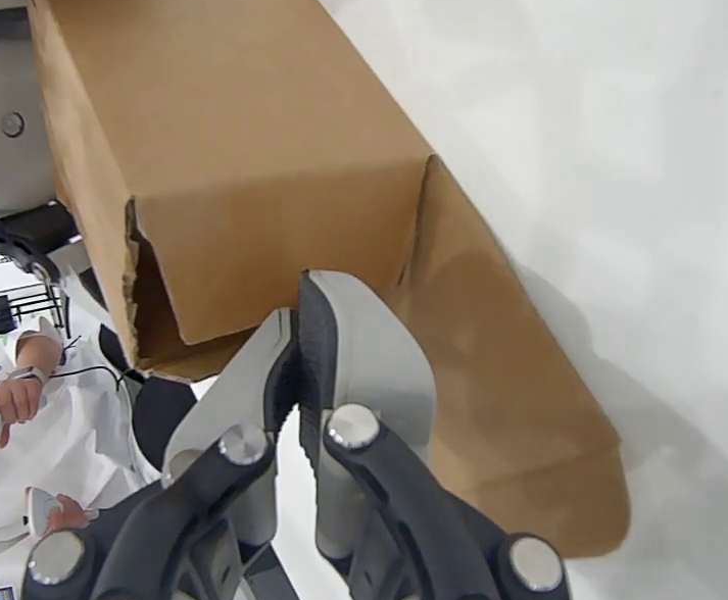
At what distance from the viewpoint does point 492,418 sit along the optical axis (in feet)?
0.441

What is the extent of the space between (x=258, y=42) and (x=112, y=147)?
0.055m

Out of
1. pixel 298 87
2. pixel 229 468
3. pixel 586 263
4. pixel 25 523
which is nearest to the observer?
pixel 229 468

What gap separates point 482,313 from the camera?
12.8cm

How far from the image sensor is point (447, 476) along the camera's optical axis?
0.517 feet

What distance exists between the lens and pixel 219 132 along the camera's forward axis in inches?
4.23

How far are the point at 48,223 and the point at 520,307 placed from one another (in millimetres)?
174

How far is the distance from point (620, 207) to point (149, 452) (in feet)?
2.811

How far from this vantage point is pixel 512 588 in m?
0.067

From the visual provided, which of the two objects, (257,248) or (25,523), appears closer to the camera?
(257,248)

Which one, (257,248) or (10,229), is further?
(10,229)

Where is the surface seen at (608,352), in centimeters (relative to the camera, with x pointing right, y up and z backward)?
(5.0, -1.0, -10.3)

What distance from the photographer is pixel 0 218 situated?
0.170 meters

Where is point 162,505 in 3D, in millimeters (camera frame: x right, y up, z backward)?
(-32, -32, -73)

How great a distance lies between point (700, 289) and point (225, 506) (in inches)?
3.46

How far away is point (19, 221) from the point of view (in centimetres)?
17.3

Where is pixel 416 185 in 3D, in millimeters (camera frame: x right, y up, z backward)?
(13, 31, -129)

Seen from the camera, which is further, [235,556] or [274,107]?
[274,107]

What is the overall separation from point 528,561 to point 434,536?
14 mm

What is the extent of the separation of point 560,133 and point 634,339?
0.043 metres

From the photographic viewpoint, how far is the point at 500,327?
124 mm

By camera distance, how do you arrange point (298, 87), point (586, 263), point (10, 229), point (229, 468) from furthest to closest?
point (10, 229) → point (298, 87) → point (586, 263) → point (229, 468)

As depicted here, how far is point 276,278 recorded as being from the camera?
0.125 meters
